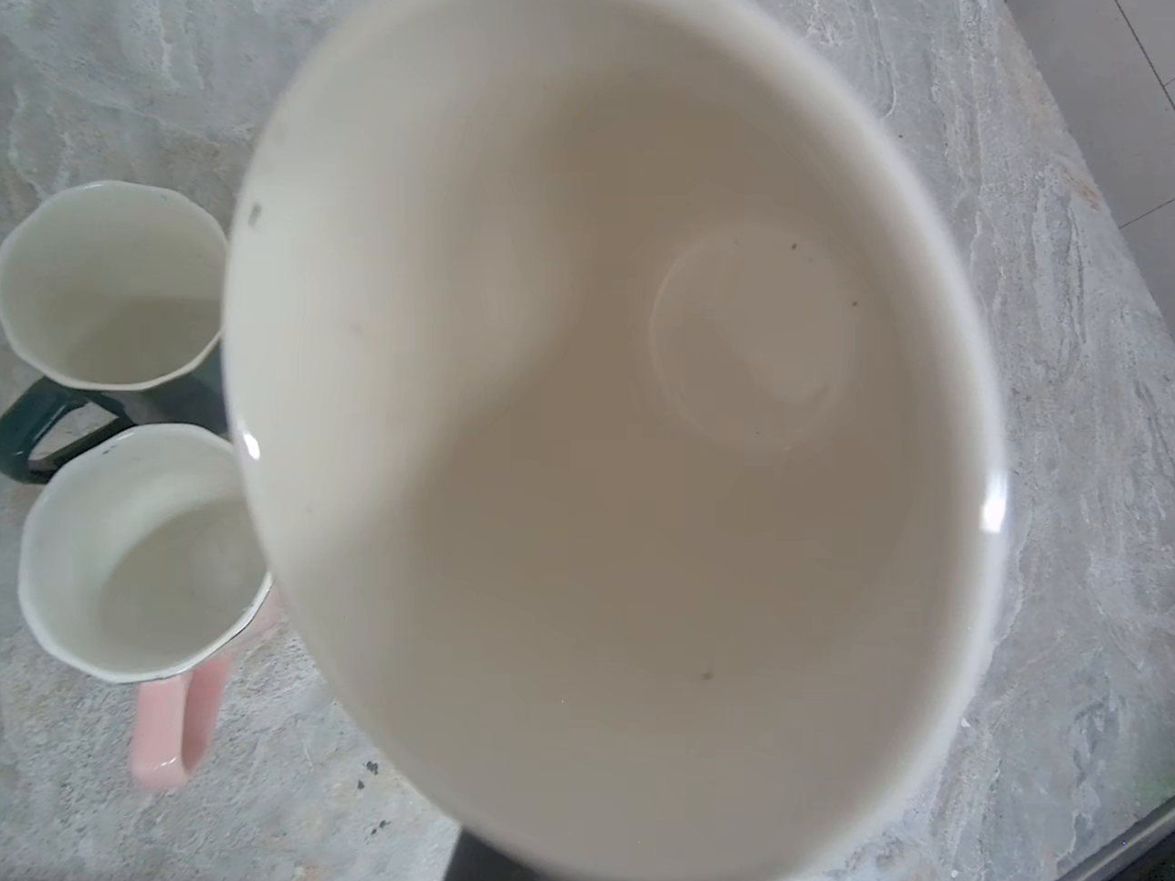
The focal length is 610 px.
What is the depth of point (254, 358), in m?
0.075
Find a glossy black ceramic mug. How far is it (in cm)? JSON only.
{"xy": [71, 288], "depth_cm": 24.0}
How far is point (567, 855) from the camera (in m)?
0.064
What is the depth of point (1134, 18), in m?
0.611
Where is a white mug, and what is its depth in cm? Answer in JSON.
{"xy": [151, 498], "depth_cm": 26.2}
